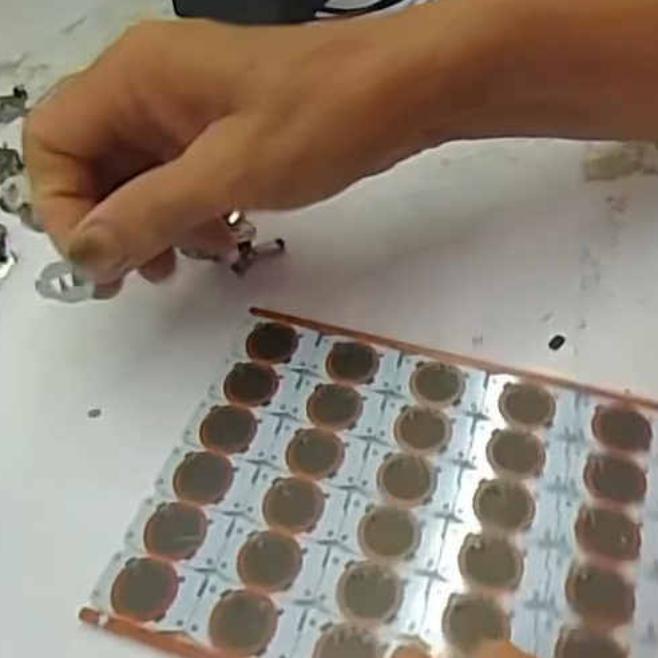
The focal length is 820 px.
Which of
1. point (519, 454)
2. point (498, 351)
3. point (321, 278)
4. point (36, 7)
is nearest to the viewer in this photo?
point (519, 454)

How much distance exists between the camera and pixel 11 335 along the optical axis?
0.313 m

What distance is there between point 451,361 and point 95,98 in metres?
0.144

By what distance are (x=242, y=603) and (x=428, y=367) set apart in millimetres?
96

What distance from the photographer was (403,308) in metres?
0.305

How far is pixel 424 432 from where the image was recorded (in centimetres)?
26.9

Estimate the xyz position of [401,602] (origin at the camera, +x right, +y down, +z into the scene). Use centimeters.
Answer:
(2.0, 7.4, 23.6)

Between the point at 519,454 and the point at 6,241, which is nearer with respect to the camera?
the point at 519,454

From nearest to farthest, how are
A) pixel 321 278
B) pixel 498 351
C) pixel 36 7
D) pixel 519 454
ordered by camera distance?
pixel 519 454 < pixel 498 351 < pixel 321 278 < pixel 36 7

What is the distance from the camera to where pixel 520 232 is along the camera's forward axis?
1.081ft

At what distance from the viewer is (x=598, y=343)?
0.950 ft

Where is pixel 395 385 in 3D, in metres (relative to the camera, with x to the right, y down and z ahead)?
(0.023, 0.019, 0.280)

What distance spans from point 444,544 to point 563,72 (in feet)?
0.511

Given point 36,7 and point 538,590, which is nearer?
point 538,590

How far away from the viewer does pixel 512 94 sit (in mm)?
267

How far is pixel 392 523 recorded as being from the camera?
0.821 ft

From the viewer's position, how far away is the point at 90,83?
0.807 feet

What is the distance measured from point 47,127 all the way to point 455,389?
0.155 m

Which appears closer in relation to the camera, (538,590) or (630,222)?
(538,590)

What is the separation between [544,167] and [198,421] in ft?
0.599

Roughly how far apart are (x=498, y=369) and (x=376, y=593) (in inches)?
3.34

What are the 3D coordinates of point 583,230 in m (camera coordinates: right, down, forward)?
(0.103, -0.040, 0.327)

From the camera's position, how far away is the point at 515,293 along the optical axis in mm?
307
